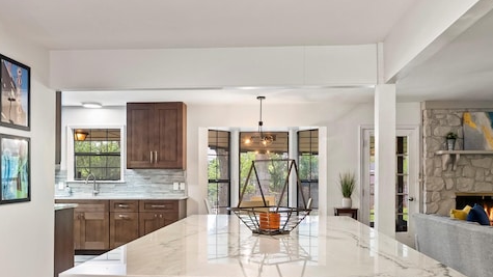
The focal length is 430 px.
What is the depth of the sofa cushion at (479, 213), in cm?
395.7
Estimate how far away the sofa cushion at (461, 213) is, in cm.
418.0
